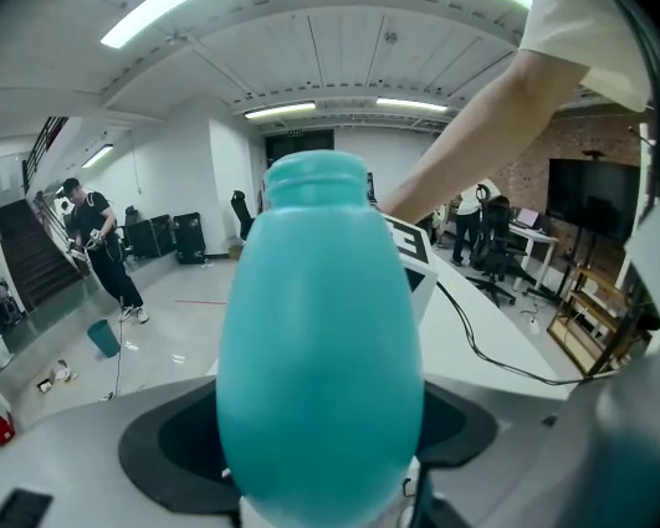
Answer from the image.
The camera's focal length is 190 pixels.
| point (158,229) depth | 2.657 m |
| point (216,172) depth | 2.767 m |
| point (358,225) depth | 0.065 m |
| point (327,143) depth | 4.515 m |
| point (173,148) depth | 2.448 m |
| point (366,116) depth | 3.891 m |
